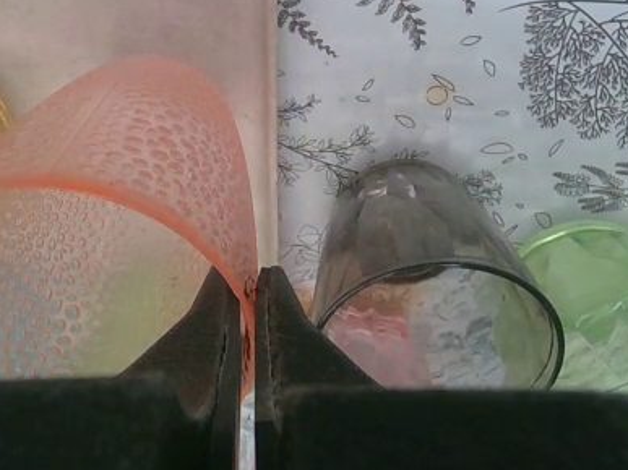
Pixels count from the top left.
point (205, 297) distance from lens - 117 millimetres
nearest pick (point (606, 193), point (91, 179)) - Point (91, 179)
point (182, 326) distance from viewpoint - 102 millimetres
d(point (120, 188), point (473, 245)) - 107 millimetres
